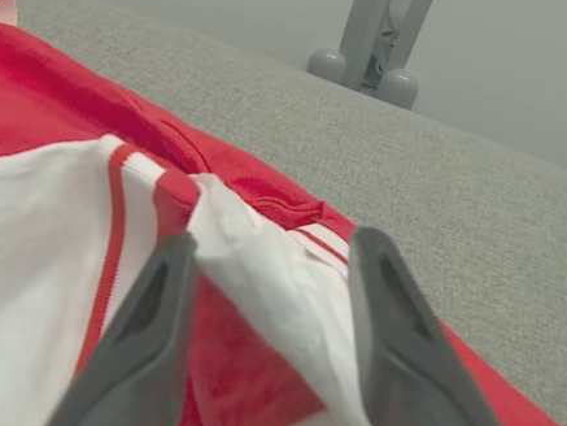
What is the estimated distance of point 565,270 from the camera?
0.278 metres

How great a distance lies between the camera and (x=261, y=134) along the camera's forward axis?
294 millimetres

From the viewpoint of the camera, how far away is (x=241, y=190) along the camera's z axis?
0.747 ft

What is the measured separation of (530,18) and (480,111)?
0.331 ft

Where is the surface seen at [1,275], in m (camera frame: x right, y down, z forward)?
(-0.063, 0.014, 0.141)

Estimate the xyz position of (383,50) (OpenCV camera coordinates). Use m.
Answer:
(0.097, -0.161, 0.632)

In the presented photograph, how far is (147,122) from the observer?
0.237 meters

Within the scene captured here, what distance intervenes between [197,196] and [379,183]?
166 mm

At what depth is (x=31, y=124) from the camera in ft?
0.685

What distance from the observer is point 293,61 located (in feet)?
2.123

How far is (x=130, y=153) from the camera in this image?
0.140 m

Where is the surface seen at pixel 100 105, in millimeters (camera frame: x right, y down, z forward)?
(-72, -42, 248)

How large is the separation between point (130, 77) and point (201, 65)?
0.152 feet

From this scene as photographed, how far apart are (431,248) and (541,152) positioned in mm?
436

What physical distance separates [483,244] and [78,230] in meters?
0.184

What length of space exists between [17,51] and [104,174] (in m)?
0.153

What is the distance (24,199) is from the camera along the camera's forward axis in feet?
0.453

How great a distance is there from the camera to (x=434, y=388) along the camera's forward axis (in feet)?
0.260
